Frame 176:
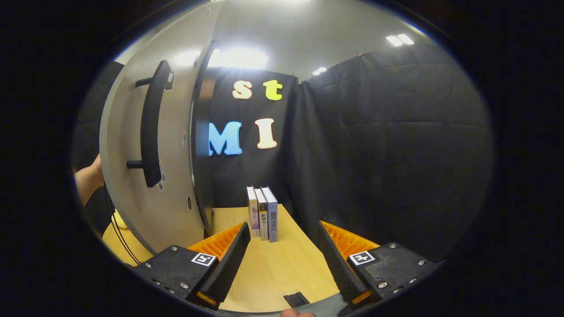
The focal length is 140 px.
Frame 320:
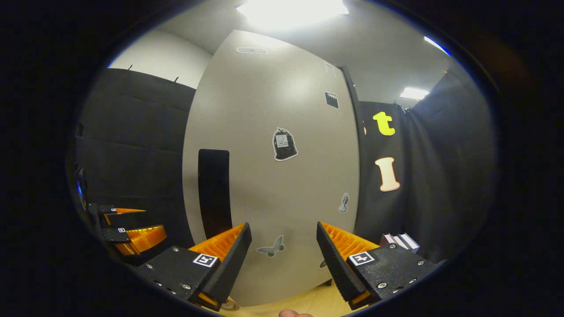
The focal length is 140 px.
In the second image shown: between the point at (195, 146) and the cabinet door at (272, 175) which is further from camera the cabinet door at (272, 175)
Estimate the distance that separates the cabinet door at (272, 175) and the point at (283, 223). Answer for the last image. 8.9 centimetres
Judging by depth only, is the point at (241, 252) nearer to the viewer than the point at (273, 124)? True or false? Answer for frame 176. true
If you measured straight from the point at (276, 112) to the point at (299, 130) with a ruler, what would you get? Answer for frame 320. 5.2 centimetres
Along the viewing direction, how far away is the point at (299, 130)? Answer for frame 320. 22.7 centimetres
